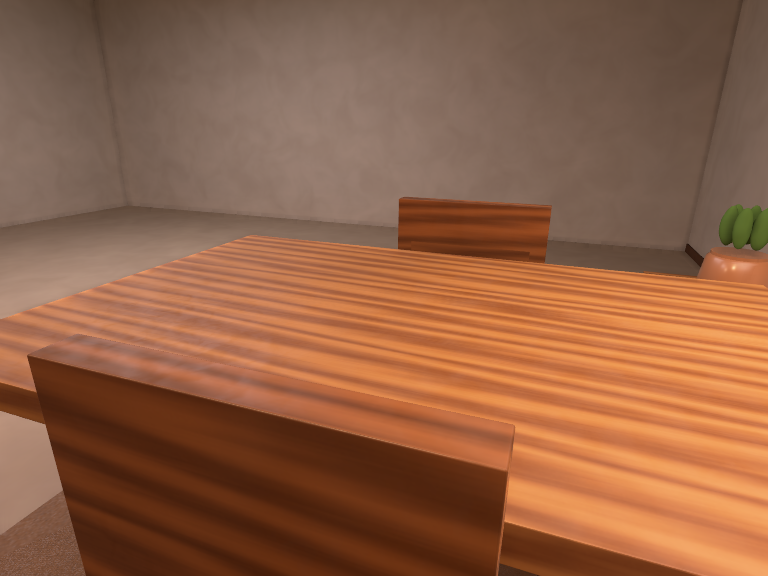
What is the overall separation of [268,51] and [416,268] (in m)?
5.217

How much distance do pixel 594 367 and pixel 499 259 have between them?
58.1 centimetres

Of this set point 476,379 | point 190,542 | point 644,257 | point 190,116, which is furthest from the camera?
point 190,116

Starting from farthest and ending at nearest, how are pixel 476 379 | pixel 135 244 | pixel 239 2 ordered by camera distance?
pixel 239 2
pixel 135 244
pixel 476 379

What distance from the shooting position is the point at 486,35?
14.957ft

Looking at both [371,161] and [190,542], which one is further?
[371,161]

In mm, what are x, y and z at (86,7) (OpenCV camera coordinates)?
(-3779, -3563, 5912)

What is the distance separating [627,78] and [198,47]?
4814 millimetres

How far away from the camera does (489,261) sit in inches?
47.27

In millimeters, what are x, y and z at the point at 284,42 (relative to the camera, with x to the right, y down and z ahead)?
(-1129, -2785, 5281)

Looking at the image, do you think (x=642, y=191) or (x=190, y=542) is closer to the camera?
(x=190, y=542)

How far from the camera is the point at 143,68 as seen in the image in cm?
603.2

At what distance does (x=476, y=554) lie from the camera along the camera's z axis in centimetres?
30.7

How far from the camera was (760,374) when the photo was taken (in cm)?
65.5

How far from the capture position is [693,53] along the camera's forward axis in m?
4.050

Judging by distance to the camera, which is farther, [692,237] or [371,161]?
[371,161]

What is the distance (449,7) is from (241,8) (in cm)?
243.5

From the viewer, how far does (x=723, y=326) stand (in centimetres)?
81.5

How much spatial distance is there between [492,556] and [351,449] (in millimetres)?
114

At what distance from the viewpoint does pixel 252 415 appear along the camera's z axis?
34.0 centimetres

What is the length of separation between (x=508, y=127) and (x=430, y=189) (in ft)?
3.384

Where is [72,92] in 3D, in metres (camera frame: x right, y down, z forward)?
(-3.932, -2.468, 5.875)

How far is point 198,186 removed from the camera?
20.662 feet
